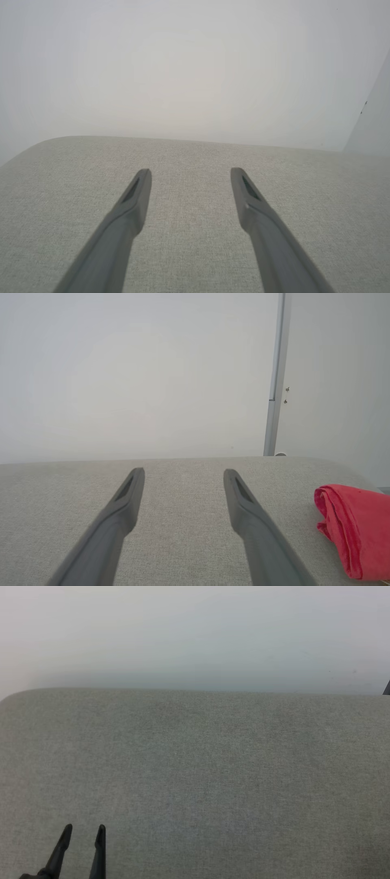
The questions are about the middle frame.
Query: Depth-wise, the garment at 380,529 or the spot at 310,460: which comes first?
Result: The garment at 380,529
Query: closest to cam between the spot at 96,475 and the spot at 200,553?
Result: The spot at 200,553
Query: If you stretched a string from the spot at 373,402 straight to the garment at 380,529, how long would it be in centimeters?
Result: 63.8 centimetres
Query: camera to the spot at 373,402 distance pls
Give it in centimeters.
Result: 68.4 centimetres
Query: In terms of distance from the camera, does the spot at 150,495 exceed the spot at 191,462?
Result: No
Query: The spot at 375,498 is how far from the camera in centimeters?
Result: 25.7 centimetres
